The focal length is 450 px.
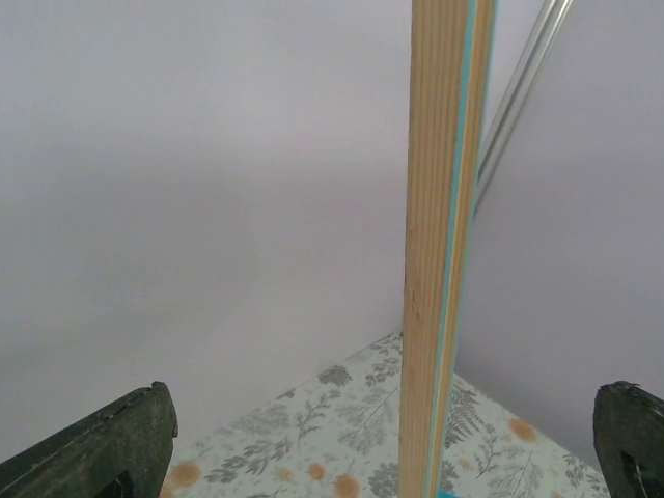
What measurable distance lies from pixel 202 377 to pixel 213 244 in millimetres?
160

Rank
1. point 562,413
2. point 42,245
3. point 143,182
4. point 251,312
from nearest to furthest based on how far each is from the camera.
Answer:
point 42,245 < point 143,182 < point 251,312 < point 562,413

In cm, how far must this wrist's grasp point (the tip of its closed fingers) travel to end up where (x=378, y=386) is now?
61.6

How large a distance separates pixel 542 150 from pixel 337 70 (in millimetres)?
439

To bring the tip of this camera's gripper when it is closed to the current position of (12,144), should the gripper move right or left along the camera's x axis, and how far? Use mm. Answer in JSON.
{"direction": "left", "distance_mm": 174}

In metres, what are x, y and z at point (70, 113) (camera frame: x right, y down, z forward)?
(-0.142, -0.074, 0.256)

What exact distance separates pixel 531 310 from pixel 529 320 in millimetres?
17

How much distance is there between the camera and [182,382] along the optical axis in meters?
0.443

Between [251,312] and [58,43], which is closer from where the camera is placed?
[58,43]

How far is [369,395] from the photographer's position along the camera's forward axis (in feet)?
2.156

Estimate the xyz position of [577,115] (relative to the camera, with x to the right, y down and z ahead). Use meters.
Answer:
(0.372, -0.202, 0.646)

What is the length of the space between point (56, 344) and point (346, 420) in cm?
38.5

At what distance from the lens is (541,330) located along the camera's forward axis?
72.3 cm

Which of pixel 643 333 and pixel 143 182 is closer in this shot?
pixel 143 182

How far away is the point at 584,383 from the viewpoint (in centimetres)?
68.9

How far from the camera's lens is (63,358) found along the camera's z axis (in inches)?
13.11

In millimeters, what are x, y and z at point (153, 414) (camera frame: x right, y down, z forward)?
(-35, 33, 92)

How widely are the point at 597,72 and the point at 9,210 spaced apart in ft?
2.332

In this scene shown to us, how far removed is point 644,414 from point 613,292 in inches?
27.15

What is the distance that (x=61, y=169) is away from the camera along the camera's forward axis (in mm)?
267

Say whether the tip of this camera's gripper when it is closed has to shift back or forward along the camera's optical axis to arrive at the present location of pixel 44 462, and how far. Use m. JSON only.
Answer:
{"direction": "back", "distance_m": 0.028}

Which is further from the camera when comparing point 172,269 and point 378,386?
point 378,386

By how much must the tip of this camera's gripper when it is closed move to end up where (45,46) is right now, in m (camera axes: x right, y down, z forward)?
(-0.152, -0.135, 0.139)

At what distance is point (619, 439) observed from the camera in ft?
0.259

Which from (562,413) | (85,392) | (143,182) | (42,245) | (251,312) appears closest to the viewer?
(42,245)

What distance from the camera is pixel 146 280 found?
351 mm

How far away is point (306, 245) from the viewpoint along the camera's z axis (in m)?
0.484
